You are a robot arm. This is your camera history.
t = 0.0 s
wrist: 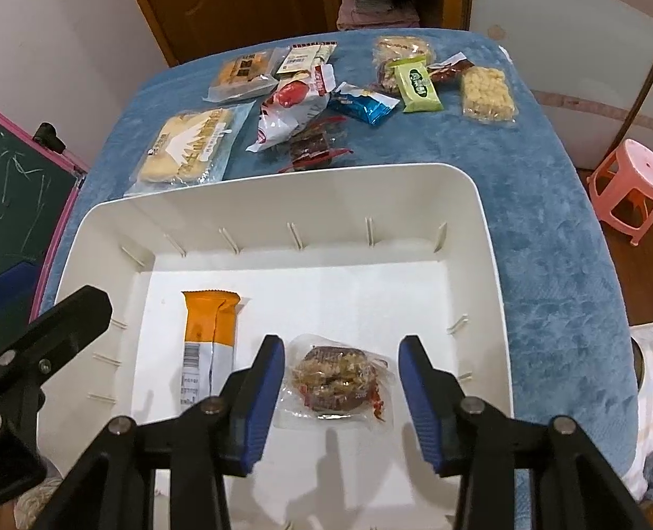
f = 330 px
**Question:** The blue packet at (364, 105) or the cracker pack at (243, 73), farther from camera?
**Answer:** The cracker pack

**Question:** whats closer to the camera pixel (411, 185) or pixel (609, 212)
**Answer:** Pixel (411, 185)

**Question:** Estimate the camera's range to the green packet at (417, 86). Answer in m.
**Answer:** 0.313 metres

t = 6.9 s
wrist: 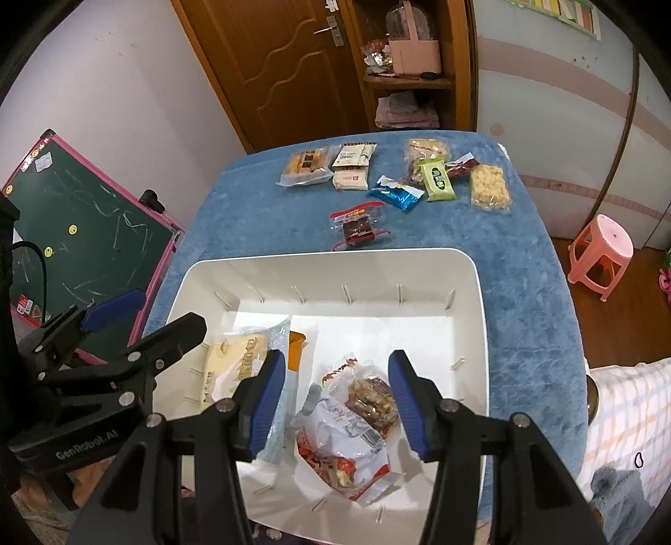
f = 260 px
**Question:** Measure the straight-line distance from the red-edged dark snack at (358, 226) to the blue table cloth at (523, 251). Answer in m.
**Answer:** 0.233 metres

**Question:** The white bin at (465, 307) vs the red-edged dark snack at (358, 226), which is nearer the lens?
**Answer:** The white bin

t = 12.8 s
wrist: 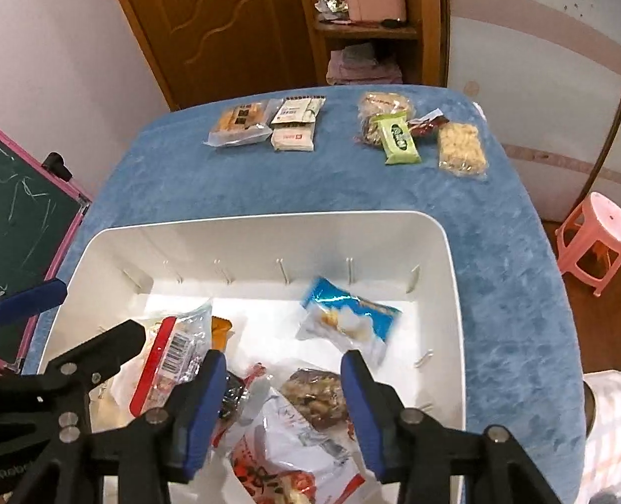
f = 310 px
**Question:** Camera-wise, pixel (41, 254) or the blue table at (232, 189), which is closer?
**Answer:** The blue table at (232, 189)

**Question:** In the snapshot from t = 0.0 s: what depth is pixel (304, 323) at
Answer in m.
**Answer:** 0.244 metres

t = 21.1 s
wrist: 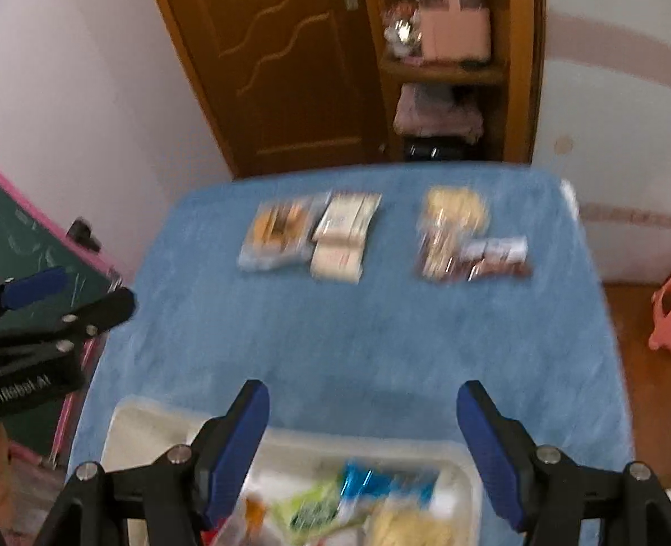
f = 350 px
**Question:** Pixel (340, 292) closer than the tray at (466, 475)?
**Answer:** No

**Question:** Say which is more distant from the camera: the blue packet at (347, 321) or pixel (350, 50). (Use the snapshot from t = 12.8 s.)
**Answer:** Pixel (350, 50)

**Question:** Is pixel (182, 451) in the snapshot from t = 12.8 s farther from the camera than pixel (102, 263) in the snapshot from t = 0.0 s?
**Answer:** No

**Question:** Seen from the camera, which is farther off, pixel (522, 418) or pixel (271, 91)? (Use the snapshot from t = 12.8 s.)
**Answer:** Pixel (271, 91)

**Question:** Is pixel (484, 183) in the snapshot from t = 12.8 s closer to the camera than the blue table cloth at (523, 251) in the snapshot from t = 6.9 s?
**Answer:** No

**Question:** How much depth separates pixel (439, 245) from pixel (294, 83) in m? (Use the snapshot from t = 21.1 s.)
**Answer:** 0.941 metres

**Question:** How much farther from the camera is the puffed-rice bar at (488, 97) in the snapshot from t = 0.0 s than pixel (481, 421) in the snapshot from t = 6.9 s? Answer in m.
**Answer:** 0.221 metres

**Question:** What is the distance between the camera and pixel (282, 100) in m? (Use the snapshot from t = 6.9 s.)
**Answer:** 1.184 metres

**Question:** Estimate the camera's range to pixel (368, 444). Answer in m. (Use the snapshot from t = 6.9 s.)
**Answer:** 0.173 metres

